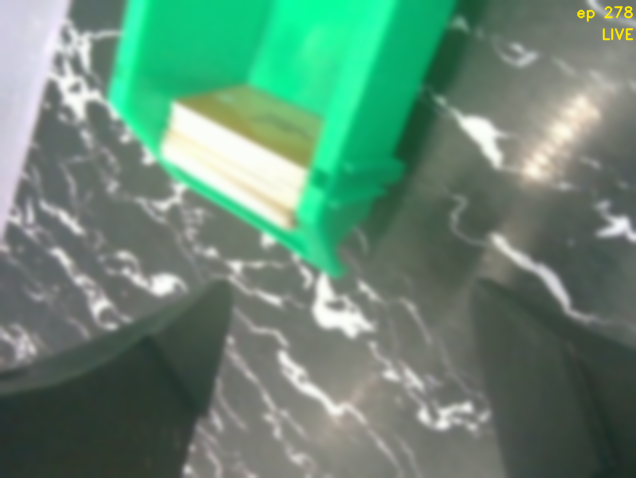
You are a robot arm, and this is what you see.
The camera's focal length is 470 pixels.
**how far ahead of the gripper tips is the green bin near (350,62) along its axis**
6.4 cm.

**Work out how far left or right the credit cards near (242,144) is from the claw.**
Left 4.3 cm.

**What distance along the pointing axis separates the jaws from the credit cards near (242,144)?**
8.6 cm.

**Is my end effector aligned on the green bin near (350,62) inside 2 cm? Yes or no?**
No.

